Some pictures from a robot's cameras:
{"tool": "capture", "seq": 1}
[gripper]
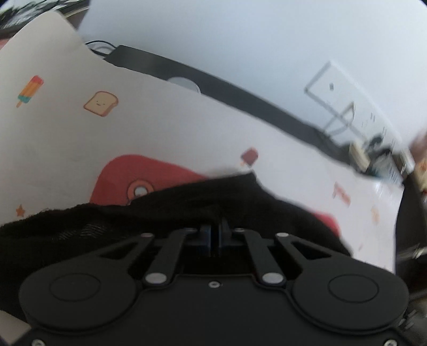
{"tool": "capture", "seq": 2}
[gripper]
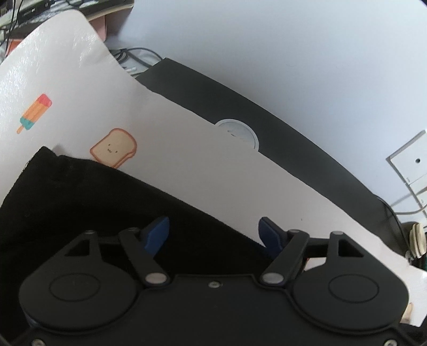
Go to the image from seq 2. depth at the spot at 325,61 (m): 0.20
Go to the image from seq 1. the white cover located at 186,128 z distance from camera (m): 0.24
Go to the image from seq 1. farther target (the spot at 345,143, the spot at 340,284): spot at 345,143
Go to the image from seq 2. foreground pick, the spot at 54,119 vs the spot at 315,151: spot at 54,119
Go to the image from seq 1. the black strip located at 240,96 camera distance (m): 0.34
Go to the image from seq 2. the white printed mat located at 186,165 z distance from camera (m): 0.15
